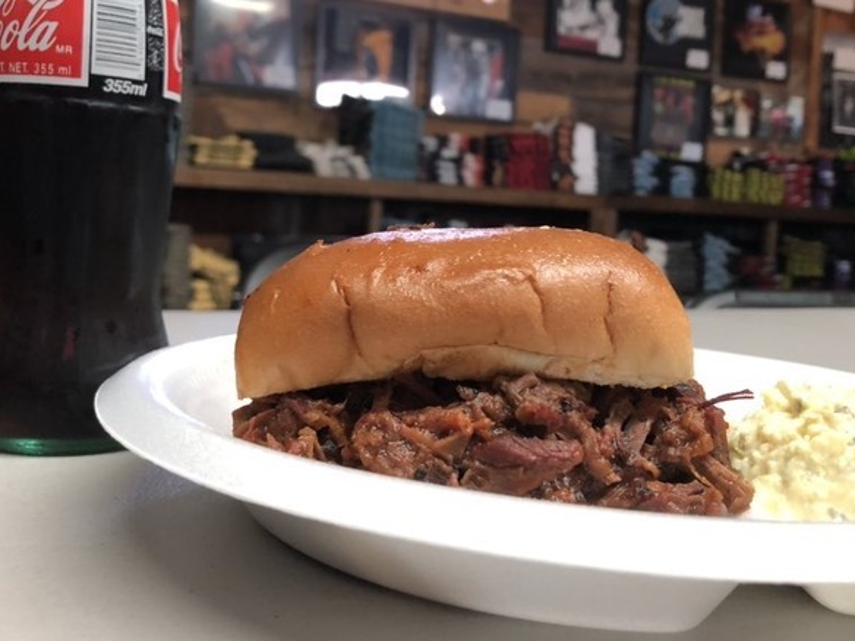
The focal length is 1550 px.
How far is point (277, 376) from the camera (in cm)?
40.7
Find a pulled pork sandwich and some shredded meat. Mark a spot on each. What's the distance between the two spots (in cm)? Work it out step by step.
Pulled pork sandwich: at (488, 369), depth ≈ 40.3 cm
Shredded meat: at (519, 441), depth ≈ 38.2 cm
Offset in the image plane ≈ 1.9 cm
Depth offset = 40.3 − 38.2 = 2.1 cm
Straight-line distance = √(offset in the image plane² + depth offset²) = √(1.9² + 2.1²) = 2.8 cm
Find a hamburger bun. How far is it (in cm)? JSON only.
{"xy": [464, 312], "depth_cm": 39.1}
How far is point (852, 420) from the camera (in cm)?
39.3
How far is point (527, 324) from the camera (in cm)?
39.4
